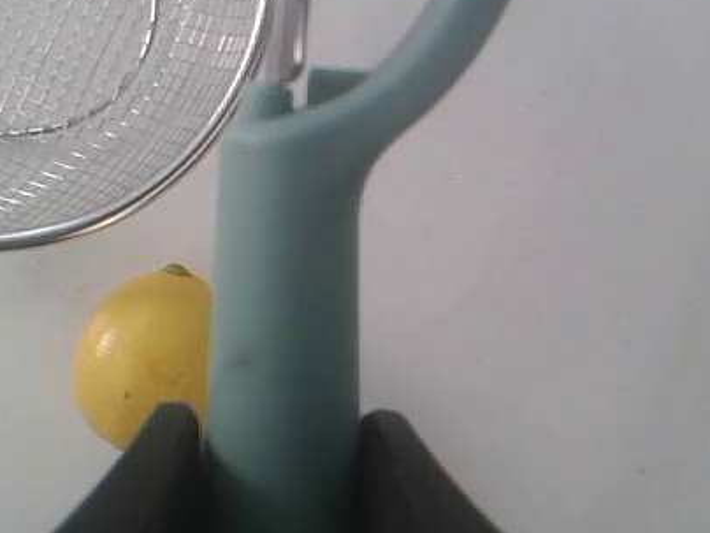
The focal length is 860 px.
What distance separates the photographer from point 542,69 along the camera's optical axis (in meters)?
0.35

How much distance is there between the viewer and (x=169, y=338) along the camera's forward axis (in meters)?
0.29

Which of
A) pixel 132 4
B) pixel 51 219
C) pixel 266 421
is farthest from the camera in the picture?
pixel 132 4

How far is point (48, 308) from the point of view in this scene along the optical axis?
0.34m

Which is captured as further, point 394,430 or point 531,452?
point 531,452

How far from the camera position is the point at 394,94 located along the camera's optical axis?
10.7cm

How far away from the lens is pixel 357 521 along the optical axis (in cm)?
10.9

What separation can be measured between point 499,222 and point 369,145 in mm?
247

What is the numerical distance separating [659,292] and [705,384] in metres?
0.04

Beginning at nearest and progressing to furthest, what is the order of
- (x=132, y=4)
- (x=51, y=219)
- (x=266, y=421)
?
(x=266, y=421) → (x=51, y=219) → (x=132, y=4)

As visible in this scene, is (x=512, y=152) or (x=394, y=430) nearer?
(x=394, y=430)

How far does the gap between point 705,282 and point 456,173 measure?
10.6 cm

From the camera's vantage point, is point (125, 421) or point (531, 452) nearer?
point (125, 421)

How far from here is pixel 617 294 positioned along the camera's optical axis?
1.157ft

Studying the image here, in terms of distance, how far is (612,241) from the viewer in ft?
1.15

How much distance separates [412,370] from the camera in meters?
0.35

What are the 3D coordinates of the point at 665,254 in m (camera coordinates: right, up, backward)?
(0.121, 0.005, -0.353)

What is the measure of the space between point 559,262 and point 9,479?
233 millimetres

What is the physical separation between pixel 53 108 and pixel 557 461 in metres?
0.24

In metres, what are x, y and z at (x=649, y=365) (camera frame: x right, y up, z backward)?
(0.114, -0.038, -0.355)

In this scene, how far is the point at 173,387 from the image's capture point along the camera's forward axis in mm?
288

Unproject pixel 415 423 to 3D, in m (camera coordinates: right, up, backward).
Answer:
(0.024, -0.062, -0.348)

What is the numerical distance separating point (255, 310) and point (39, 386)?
0.26 metres
